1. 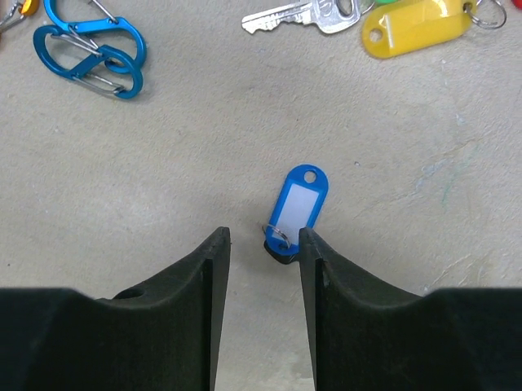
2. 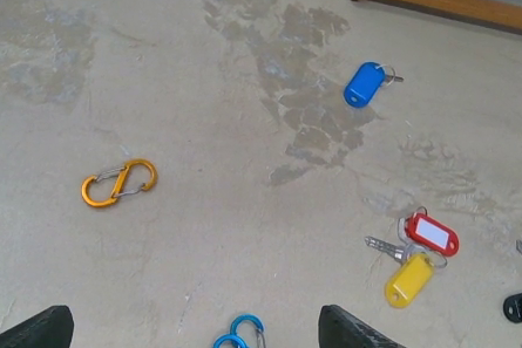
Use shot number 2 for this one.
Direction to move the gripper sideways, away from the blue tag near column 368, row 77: left.
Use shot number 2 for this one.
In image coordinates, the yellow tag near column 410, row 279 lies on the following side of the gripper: right.
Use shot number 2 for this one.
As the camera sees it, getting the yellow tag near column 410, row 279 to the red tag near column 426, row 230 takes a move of 0.019 meters to the right, 0.037 meters up and 0.015 meters forward.
